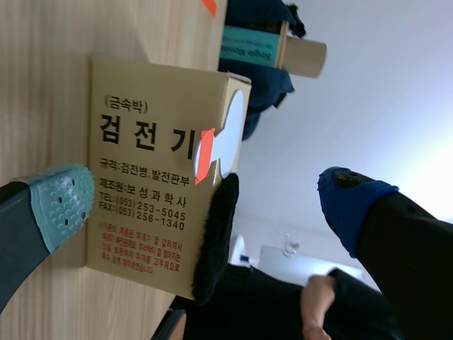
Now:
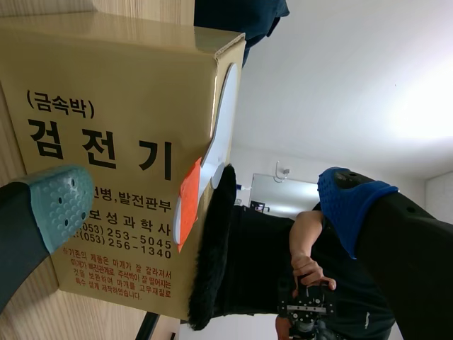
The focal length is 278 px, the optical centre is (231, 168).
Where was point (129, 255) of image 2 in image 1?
[150, 227]
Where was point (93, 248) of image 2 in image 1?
[123, 222]
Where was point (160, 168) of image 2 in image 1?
[185, 150]
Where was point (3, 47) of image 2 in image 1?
[100, 69]
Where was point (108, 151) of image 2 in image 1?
[151, 137]
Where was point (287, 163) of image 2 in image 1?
[297, 237]
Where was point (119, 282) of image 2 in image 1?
[138, 256]
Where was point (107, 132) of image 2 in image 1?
[153, 123]
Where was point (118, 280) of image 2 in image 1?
[137, 254]
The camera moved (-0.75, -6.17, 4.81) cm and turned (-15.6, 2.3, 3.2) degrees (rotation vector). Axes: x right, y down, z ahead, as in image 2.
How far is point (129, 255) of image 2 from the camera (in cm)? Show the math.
In image 1: (150, 227)
Lens distortion: small
Corrected for the turn = (150, 227) rotated by (15.6, -2.3, -3.2) degrees = (141, 155)
Parallax in y = 155 - 255 = -100 px
Pixels from centre = 155 - 168 = -13 px
Depth = (focal length · move down - pixels from centre · move ahead) / parallax = (278 · (-6.17) - (-13) · 4.81) / (-100) = (-1715.26 - (-62.53)) / (-100) = -1652.73 / (-100) = 16.5 cm
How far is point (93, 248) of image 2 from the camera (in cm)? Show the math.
In image 1: (123, 222)
Lens distortion: small
Corrected for the turn = (123, 222) rotated by (15.6, -2.3, -3.2) degrees = (113, 152)
Parallax in y = 152 - 248 = -96 px
Pixels from centre = 152 - 168 = -16 px
Depth = (focal length · move down - pixels from centre · move ahead) / parallax = (278 · (-6.17) - (-16) · 4.81) / (-96) = (-1715.26 - (-76.96)) / (-96) = -1638.3 / (-96) = 17.1 cm
